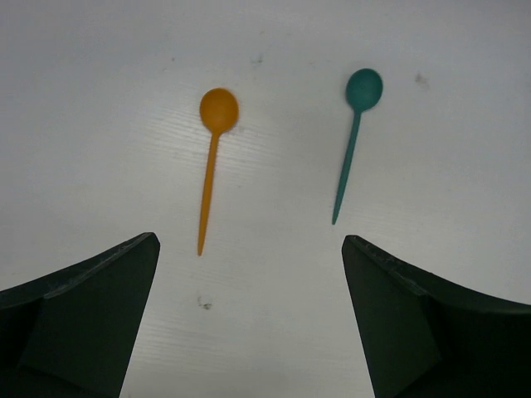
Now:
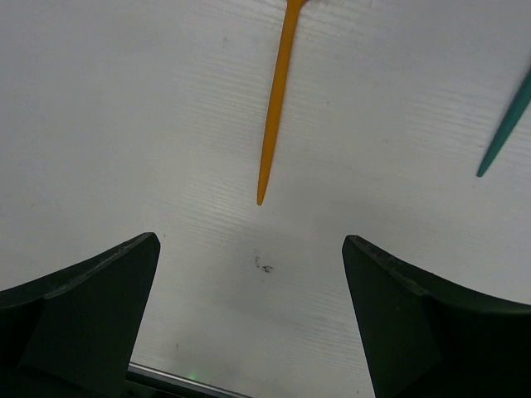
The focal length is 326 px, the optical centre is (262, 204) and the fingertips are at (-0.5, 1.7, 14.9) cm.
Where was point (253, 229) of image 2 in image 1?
[195, 275]
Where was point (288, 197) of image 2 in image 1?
[219, 249]
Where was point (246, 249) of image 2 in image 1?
[190, 292]
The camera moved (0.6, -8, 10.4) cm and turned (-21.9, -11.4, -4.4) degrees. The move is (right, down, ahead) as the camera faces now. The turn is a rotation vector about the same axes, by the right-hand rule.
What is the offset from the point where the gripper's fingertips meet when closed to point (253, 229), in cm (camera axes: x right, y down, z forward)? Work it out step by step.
Match in image 1: (195, 275)
Lens distortion: small
Corrected for the turn = (195, 275) rotated by (21.9, 11.4, 4.4) degrees = (261, 146)
Parallax in y = 146 − 229 = -83 px
Pixels from centre = 146 − 204 = -58 px
Depth = (focal length × move down − pixels from centre × move ahead) / parallax = (326 × (-8) − (-58) × 10.4) / (-83) = (-2608 − (-603.2)) / (-83) = -2004.8 / (-83) = 24.2 cm
Right of the camera = (x − centre x) × depth / focal length = (253 − 262) × 24.2 / 326 = -0.7 cm
Down from the camera = (y − centre y) × depth / focal length = (229 − 204) × 24.2 / 326 = 1.9 cm
Offset = (right, down, depth) − fingertips = (-0.7, 1.9, 24.2) − (-0.5, 1.7, 14.9) = (-0.2, 0.2, 9.3) cm
Between the fingers? no
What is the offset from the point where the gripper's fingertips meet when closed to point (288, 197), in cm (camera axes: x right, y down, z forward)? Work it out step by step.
Match in image 1: (219, 249)
Lens distortion: small
Corrected for the turn = (219, 249) rotated by (21.9, 11.4, 4.4) degrees = (286, 121)
Parallax in y = 121 − 197 = -76 px
Pixels from centre = 121 − 204 = -83 px
Depth = (focal length × move down − pixels from centre × move ahead) / parallax = (326 × (-8) − (-83) × 10.4) / (-76) = (-2608 − (-863.2)) / (-76) = -1744.8 / (-76) = 23.0 cm
Right of the camera = (x − centre x) × depth / focal length = (288 − 262) × 23.0 / 326 = 1.8 cm
Down from the camera = (y − centre y) × depth / focal length = (197 − 204) × 23.0 / 326 = -0.5 cm
Offset = (right, down, depth) − fingertips = (1.8, -0.5, 23.0) − (-0.5, 1.7, 14.9) = (2.3, -2.2, 8.1) cm
Between the fingers? no
